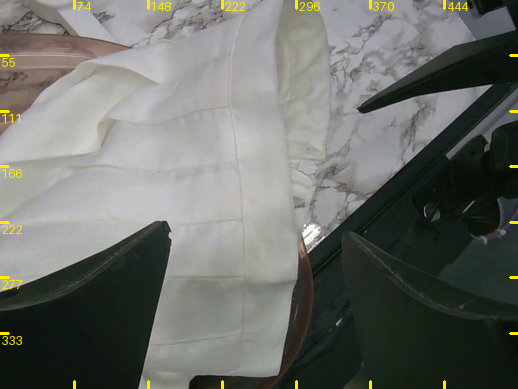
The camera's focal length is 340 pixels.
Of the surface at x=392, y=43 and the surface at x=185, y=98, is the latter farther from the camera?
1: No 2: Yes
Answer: 1
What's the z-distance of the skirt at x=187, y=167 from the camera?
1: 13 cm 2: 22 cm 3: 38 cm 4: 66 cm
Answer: 2
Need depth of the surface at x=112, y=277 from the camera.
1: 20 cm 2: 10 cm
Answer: 2
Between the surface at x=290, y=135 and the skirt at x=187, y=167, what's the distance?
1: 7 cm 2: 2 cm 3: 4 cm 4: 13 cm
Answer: 1
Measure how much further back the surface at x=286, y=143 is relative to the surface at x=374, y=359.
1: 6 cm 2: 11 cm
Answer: 2
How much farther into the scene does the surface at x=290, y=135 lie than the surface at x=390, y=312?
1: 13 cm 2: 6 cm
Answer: 1
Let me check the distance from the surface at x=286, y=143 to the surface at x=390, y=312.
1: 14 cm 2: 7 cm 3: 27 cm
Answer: 1
